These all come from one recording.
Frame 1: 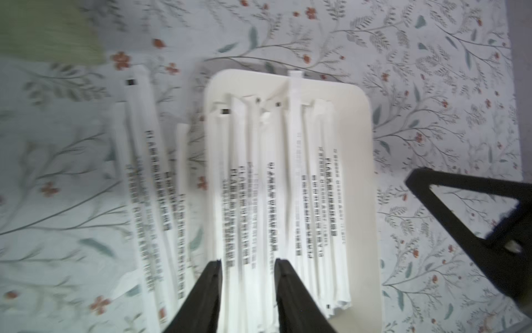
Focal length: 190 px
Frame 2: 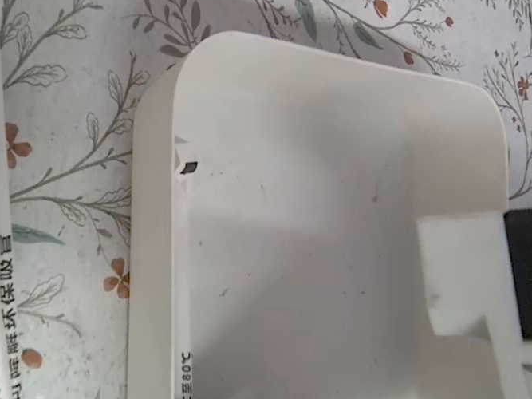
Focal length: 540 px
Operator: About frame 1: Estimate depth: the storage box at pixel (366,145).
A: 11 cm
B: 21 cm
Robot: B
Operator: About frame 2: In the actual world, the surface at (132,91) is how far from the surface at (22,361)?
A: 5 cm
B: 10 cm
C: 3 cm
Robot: B
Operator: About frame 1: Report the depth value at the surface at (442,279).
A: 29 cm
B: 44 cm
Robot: A
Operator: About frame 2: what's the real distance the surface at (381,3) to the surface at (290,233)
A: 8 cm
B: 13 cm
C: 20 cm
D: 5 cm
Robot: B
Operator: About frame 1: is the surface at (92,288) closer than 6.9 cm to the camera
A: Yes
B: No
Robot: B
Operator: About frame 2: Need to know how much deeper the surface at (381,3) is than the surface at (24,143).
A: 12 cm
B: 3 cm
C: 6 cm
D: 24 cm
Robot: A
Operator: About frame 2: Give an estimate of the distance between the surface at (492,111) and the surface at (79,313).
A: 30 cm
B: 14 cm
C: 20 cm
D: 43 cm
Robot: C
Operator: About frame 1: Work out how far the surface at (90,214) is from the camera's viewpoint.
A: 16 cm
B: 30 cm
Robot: A
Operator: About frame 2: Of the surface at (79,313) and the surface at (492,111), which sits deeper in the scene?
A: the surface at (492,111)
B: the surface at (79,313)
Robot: A
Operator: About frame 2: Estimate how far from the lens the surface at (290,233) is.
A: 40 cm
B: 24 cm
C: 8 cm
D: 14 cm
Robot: B
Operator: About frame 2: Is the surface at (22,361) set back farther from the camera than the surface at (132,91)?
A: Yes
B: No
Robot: B
